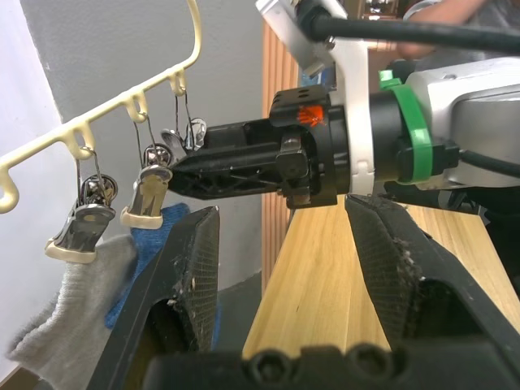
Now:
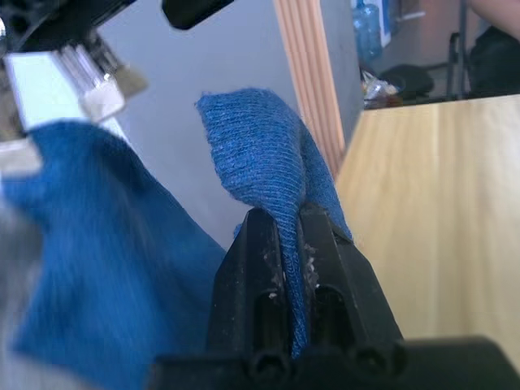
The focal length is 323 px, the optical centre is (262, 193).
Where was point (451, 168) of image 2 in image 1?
hidden
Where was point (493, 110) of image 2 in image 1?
hidden
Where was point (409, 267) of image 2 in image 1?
[330, 328]
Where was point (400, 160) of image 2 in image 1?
[330, 239]
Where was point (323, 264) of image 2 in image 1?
on the gripper
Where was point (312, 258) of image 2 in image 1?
on the gripper
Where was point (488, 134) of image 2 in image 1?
hidden
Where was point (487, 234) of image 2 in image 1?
hidden
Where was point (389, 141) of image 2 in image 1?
[323, 220]
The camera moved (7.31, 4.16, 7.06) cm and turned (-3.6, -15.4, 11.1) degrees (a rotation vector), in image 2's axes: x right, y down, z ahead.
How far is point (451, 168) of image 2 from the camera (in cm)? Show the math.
Match in image 1: hidden, so can't triangulate
Depth ≈ 31.0 cm
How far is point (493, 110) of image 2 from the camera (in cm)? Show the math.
Match in image 1: hidden, so can't triangulate
Depth ≈ 36.4 cm
